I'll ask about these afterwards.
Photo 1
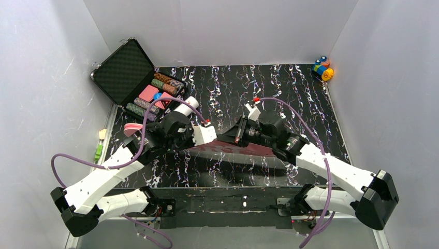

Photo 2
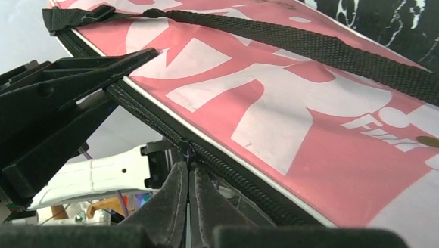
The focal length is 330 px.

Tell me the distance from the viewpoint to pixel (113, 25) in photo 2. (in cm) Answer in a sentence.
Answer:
It's roughly 22.7cm from the lens.
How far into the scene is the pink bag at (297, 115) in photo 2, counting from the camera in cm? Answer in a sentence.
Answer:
The depth is 17.2cm.
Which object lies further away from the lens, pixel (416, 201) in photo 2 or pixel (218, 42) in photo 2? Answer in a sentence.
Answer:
The farther one is pixel (218, 42) in photo 2.
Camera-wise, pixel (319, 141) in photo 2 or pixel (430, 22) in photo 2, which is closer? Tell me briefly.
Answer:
Pixel (319, 141) in photo 2, it seems.
